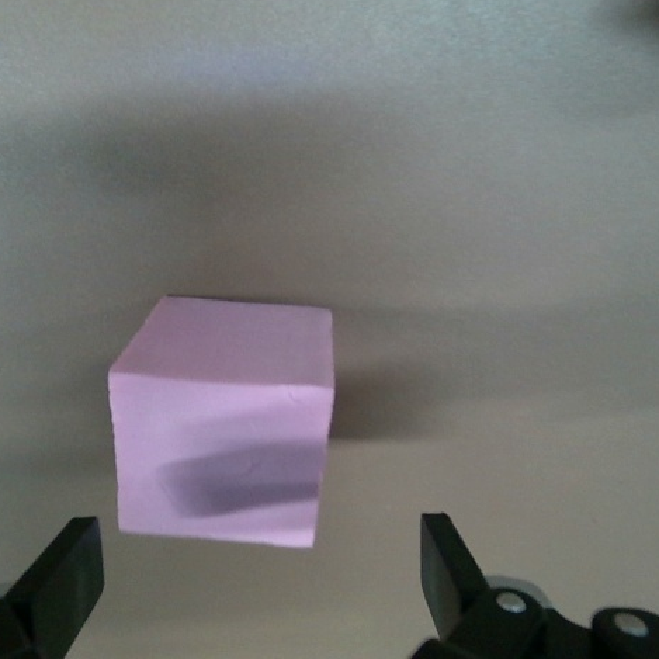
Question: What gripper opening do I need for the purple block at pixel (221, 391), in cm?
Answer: Around 6.2 cm across.

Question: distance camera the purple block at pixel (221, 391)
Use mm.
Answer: I'd say 151 mm.

